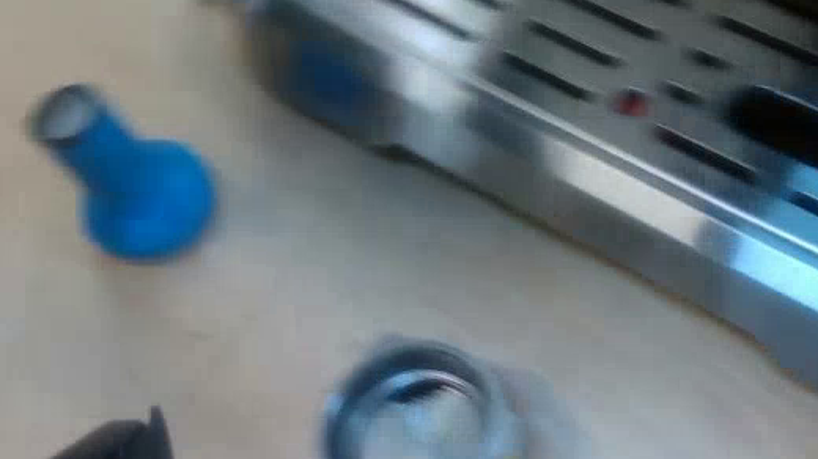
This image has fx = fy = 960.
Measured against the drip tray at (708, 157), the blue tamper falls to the left in the image.
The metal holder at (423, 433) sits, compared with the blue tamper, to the right in the photo.
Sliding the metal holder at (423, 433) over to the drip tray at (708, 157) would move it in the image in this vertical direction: up.
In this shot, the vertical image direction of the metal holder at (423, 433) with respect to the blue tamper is down.
